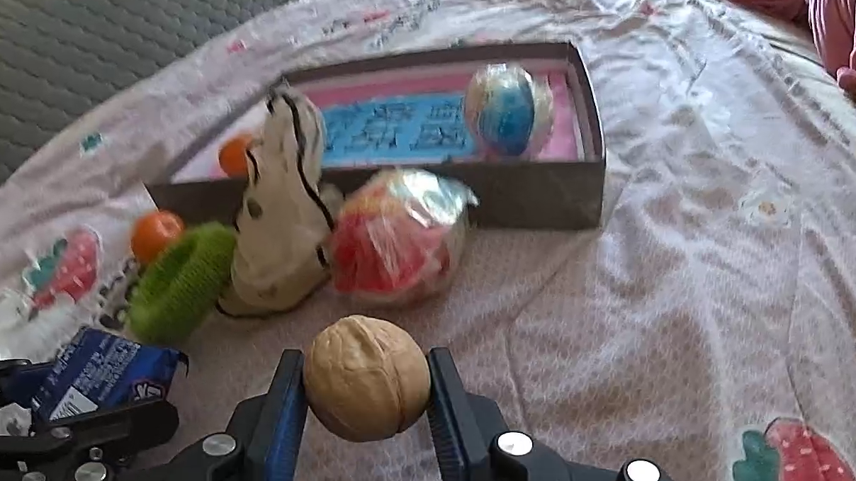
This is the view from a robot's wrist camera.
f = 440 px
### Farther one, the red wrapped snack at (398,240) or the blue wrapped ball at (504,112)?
My answer is the blue wrapped ball.

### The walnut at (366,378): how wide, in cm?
About 3.1 centimeters, judging by the image.

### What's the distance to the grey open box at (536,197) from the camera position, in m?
Around 0.196 meters.

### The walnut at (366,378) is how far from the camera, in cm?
Estimated at 9.9 centimeters.

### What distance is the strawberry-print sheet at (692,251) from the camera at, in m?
Somewhere near 0.164 meters.

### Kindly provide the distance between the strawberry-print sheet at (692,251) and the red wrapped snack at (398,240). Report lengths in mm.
That's roughly 143 millimeters.

